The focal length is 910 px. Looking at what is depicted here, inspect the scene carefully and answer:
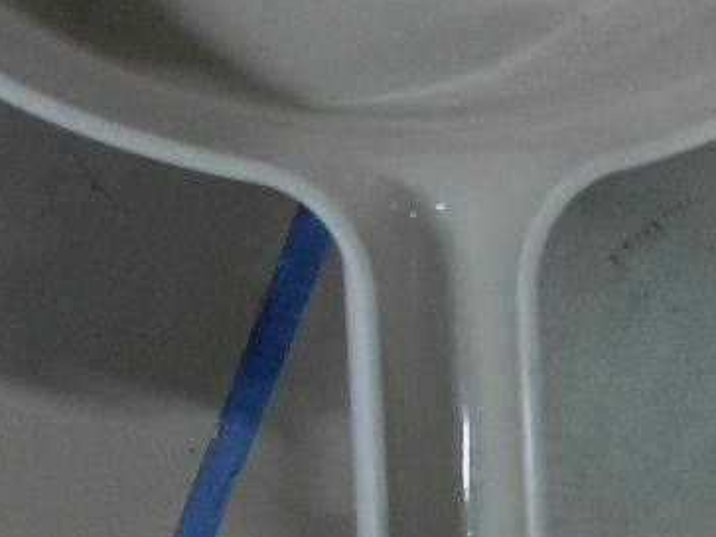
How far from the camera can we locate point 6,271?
0.683 feet

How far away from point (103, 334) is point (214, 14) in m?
0.08

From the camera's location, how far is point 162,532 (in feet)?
0.74

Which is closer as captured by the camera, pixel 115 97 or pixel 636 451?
pixel 115 97

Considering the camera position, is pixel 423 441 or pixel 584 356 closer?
pixel 423 441

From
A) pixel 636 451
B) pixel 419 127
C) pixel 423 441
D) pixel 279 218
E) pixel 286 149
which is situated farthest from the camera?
pixel 636 451

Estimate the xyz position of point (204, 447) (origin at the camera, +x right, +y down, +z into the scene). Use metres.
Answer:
(-0.037, 0.044, 0.222)

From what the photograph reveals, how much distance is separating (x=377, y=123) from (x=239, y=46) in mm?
33

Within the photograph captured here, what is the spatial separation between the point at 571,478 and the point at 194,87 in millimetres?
135

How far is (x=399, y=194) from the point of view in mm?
152

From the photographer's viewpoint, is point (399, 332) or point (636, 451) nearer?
point (399, 332)

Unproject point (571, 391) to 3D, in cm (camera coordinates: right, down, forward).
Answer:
(5.4, 3.1, 22.9)

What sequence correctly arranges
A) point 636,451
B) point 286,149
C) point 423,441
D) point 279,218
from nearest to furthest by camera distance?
point 423,441 → point 286,149 → point 279,218 → point 636,451

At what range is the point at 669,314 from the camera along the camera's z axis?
0.749 ft

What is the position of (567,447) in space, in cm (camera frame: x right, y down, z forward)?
(5.4, 4.6, 23.2)

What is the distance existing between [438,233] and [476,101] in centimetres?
6.0

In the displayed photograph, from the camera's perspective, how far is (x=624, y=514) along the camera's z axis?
0.24 meters

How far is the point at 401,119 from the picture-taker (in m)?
0.19

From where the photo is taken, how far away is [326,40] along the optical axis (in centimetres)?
19.7

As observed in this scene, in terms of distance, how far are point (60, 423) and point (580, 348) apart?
128 millimetres

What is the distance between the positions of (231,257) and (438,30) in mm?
69

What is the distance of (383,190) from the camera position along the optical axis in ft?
0.50

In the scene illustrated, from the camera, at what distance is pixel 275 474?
22.5cm
